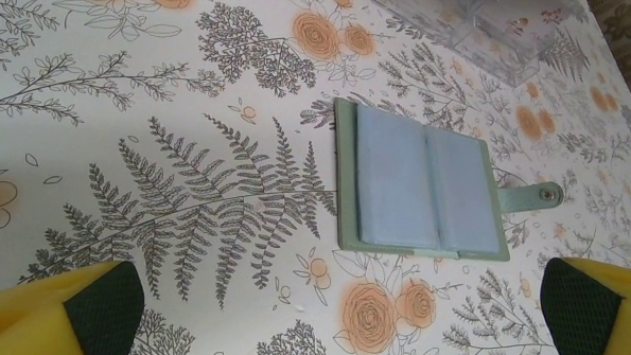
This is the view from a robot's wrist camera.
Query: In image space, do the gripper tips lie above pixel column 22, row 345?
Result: yes
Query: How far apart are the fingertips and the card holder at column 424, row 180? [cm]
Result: 21.6 cm
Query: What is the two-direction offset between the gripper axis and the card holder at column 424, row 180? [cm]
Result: right by 6.4 cm and down by 9.3 cm
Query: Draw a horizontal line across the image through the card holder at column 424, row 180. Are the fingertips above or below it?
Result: below
